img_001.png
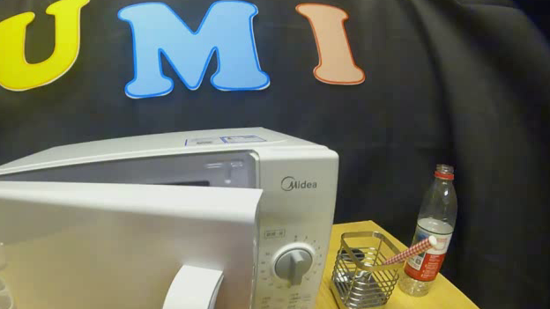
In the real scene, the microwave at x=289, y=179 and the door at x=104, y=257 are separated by 15 cm, point to point.
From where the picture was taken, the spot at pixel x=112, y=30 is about 58 cm away.
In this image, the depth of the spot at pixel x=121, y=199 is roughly 12 cm.
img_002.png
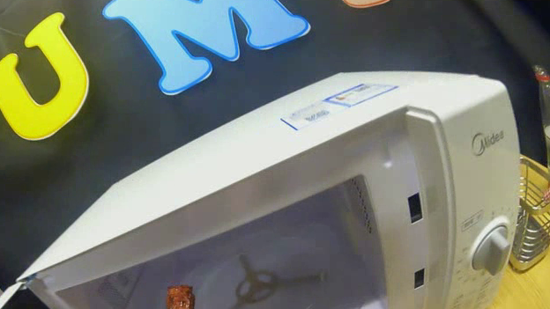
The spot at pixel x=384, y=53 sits 57 cm from the camera.
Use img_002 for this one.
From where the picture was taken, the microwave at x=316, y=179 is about 14 cm away.
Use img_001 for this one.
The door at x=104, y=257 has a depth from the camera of 12 cm.
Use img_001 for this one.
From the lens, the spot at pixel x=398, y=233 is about 80 cm away.
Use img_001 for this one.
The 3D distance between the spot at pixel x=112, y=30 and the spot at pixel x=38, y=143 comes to 38 cm.
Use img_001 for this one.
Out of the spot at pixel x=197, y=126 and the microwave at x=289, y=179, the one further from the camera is the spot at pixel x=197, y=126.
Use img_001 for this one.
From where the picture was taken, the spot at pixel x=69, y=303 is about 14 cm away.
